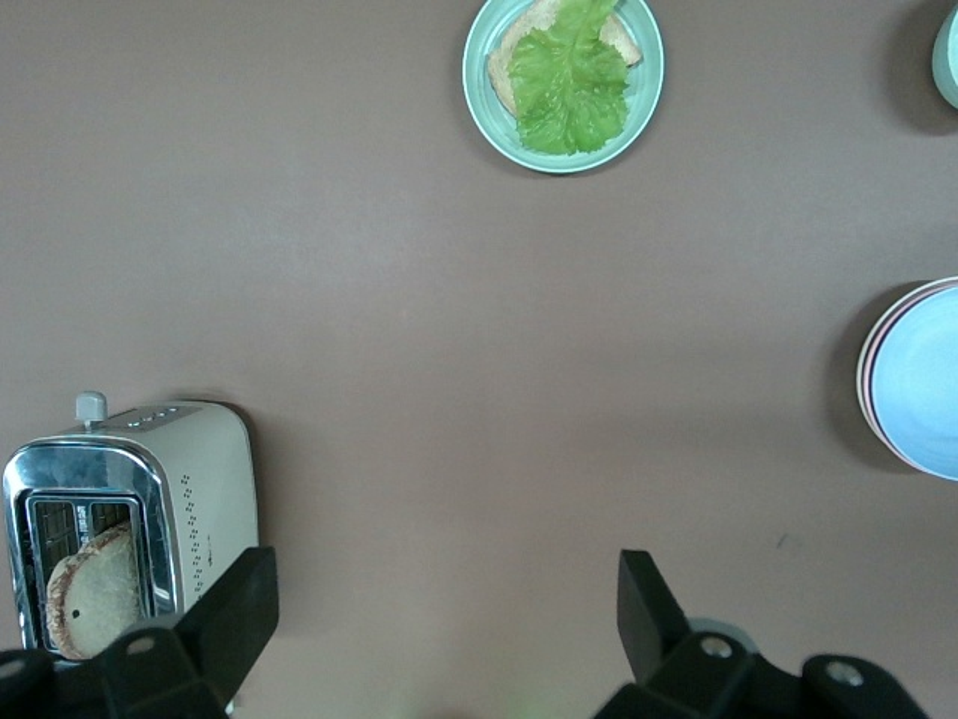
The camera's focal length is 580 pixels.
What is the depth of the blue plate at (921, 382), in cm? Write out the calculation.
Physical span ≈ 16.4 cm
Opposite edges: (914, 306), (914, 465)
Apparent span = 465 − 306 = 159 px
Depth = focal length × physical span / apparent span = 580 × 16.4 / 159 = 59.8 cm
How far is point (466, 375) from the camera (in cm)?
64.3
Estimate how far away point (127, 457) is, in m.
0.503
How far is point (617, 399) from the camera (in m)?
0.639
